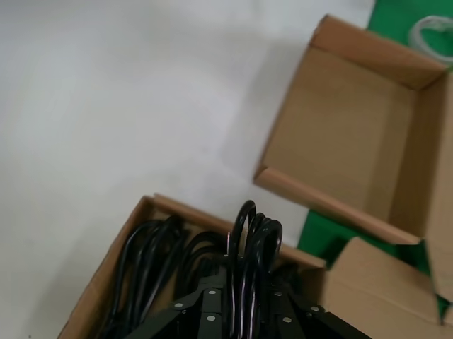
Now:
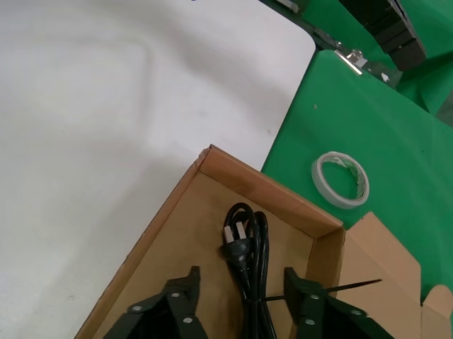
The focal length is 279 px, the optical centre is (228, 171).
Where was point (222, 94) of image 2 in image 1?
out of view
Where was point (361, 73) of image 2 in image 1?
out of view
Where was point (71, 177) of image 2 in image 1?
[221, 58]
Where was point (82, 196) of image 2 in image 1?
[232, 70]
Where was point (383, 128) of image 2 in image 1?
out of view
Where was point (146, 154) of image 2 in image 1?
[268, 36]
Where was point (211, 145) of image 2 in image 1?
[327, 14]
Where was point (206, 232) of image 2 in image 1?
[327, 89]
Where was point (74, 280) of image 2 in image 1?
[243, 123]
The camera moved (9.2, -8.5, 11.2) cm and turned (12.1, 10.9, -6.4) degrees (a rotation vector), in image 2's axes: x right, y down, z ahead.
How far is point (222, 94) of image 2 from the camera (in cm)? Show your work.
Match in image 1: out of view, so can't triangulate
Depth by eye ~ 42.0 cm
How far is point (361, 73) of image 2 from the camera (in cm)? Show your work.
Match in image 1: out of view, so can't triangulate
Depth by eye ~ 58.6 cm
